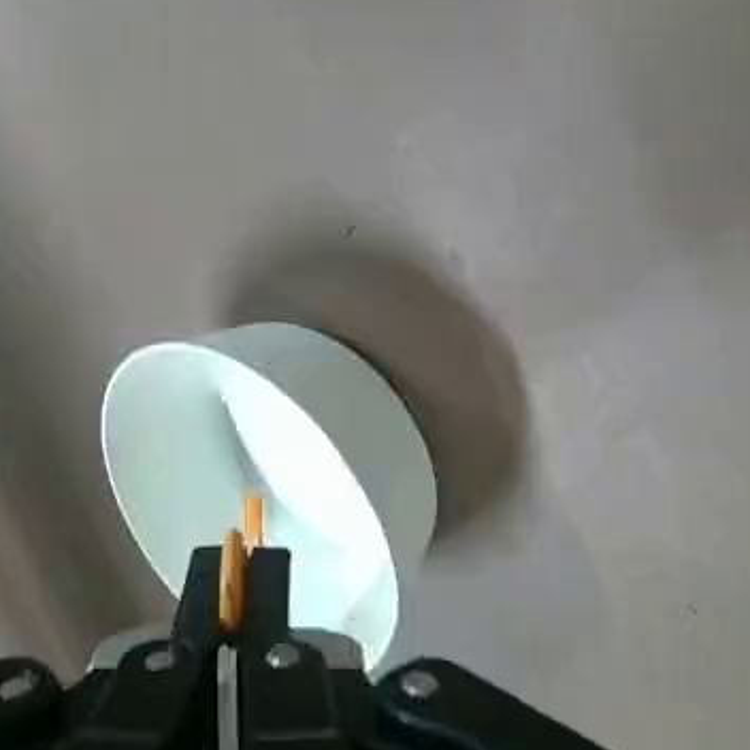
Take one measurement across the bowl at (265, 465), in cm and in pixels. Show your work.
Real size ≈ 11.4 cm
Edge pixels: (100, 410), (432, 532)
Size in the image = √((432 - 100)² + (532 - 410)²) = 354 px
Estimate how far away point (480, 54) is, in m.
0.20
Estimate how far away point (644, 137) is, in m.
0.18
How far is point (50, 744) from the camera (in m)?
0.10
